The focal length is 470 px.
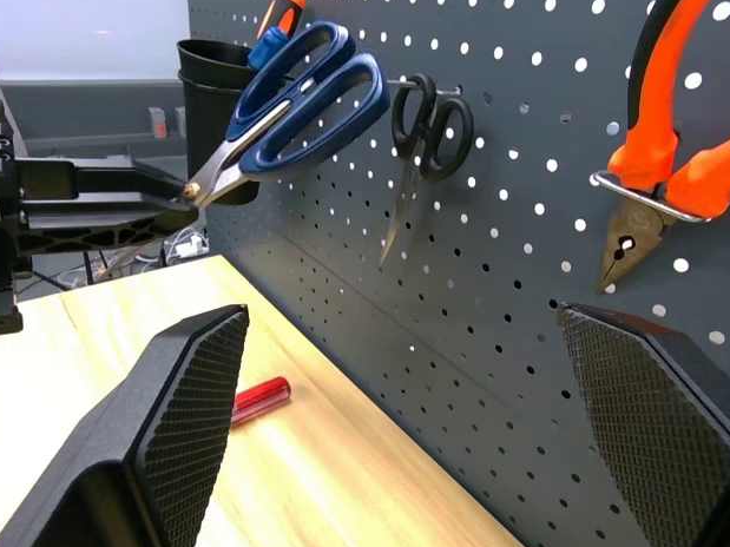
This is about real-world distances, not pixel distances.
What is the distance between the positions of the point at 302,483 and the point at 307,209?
0.760ft

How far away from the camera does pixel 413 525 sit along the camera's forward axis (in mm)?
316

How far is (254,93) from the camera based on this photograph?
0.761 ft

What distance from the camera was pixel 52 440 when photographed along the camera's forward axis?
364mm

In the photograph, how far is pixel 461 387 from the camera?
1.053 feet

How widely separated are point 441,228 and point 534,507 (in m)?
0.189

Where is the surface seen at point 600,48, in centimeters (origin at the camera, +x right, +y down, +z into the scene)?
(10.0, -9.5, 19.7)

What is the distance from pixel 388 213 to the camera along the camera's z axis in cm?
33.5

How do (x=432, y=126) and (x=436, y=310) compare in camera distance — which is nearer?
(x=432, y=126)

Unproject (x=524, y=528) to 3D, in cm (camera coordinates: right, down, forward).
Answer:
(10.7, 17.1, 30.8)

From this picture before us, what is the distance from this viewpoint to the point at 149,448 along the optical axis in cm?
6.0

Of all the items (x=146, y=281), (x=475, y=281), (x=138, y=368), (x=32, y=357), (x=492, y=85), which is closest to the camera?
(x=138, y=368)

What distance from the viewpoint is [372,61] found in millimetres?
183

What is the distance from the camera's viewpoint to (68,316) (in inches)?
20.05

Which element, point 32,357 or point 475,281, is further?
point 32,357

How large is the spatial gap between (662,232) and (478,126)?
107mm

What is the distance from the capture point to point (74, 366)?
17.30 inches

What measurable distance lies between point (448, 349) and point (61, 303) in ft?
1.516

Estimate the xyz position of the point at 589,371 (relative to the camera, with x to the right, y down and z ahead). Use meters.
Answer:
(0.046, 0.020, 0.095)

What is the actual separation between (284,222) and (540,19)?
311 mm

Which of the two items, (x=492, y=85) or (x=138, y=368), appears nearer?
(x=138, y=368)

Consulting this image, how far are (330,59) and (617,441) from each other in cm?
18.1

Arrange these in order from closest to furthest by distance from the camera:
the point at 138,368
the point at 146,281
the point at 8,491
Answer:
the point at 138,368 < the point at 8,491 < the point at 146,281
